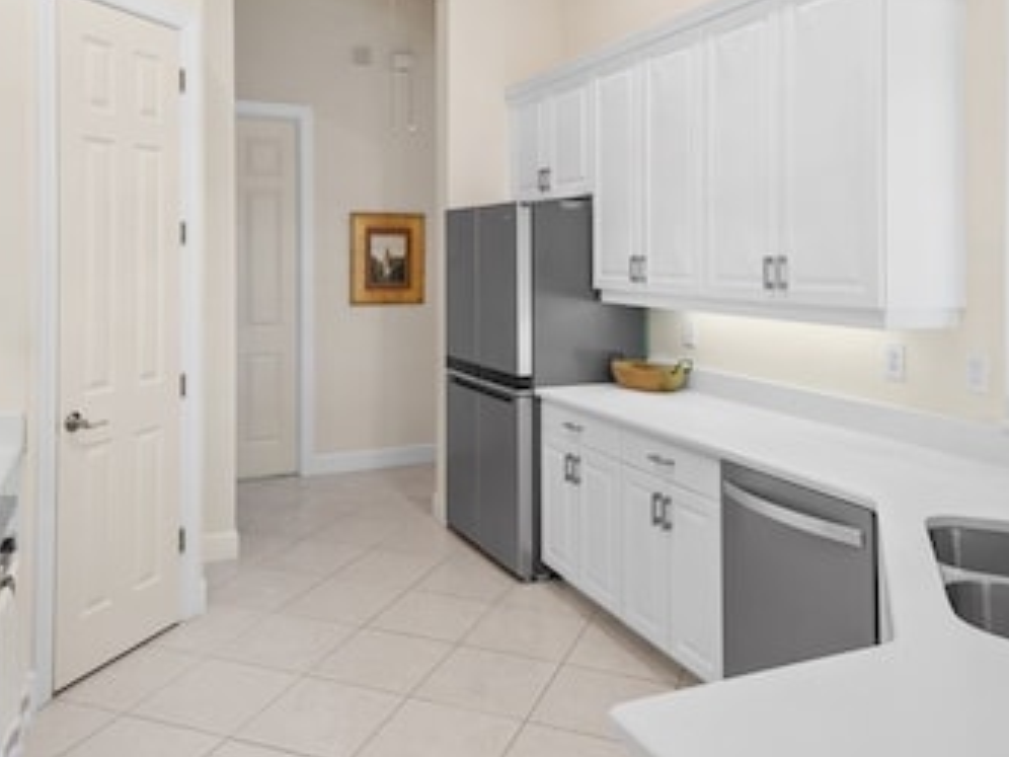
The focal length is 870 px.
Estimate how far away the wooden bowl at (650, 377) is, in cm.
382.6
